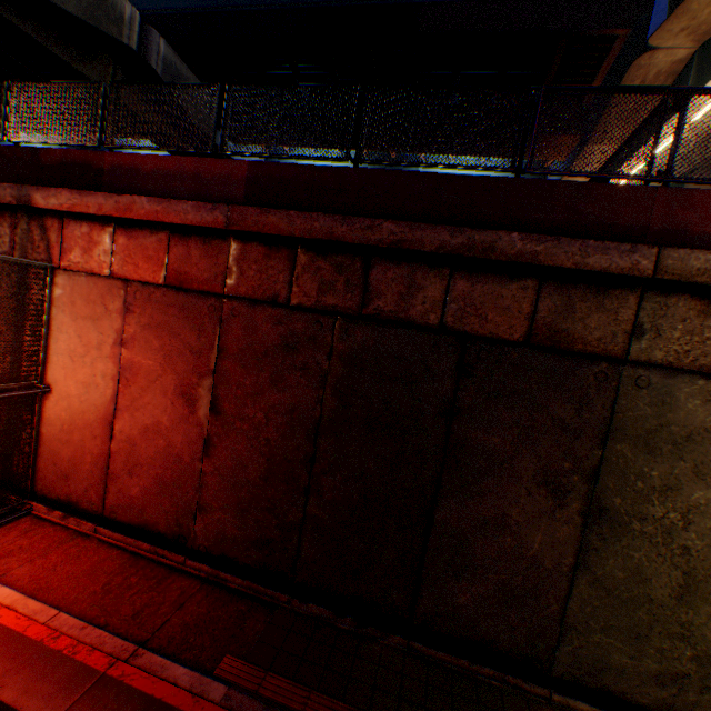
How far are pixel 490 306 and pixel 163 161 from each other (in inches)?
245

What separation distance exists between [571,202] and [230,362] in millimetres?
5720

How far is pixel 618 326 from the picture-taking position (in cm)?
466

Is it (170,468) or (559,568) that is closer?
(559,568)

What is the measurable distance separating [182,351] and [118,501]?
327cm

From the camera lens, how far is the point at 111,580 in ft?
19.1

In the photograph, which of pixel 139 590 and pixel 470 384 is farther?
pixel 139 590

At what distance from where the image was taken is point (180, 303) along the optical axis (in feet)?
20.6

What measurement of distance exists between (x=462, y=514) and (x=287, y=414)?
3126 mm

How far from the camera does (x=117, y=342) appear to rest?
667 centimetres

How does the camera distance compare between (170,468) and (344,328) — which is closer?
(344,328)

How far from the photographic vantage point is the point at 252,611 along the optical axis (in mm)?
5672

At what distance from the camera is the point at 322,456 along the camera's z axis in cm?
578

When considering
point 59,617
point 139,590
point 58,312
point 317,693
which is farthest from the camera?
point 58,312

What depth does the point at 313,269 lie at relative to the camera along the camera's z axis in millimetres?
5617

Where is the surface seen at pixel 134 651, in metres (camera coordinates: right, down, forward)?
(-2.92, 3.92, 4.71)

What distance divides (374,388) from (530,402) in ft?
7.30

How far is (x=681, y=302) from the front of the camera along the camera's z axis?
4.48 meters

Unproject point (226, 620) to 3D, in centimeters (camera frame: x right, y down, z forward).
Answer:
(-198, 405, 543)

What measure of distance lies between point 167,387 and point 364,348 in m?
3.74

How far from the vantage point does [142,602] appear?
550 centimetres

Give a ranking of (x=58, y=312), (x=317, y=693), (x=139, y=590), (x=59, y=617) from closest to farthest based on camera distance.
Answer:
1. (x=317, y=693)
2. (x=59, y=617)
3. (x=139, y=590)
4. (x=58, y=312)

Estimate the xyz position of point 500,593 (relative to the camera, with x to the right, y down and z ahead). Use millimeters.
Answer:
(2128, 3498, 5219)
